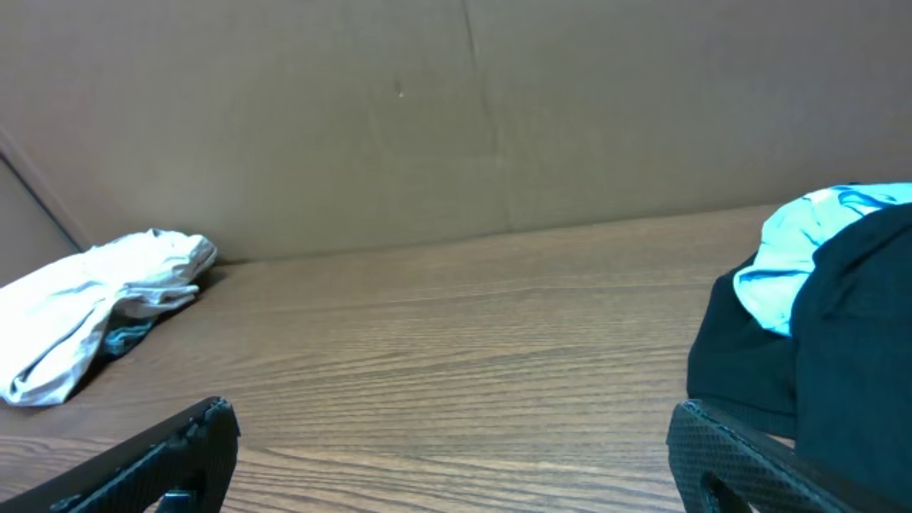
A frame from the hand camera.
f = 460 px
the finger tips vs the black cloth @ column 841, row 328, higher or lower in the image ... Lower.
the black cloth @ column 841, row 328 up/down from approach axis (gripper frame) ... 10.4 centimetres down.
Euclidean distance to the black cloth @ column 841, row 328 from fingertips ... 34.4 centimetres.
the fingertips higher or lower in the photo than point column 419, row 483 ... Higher.
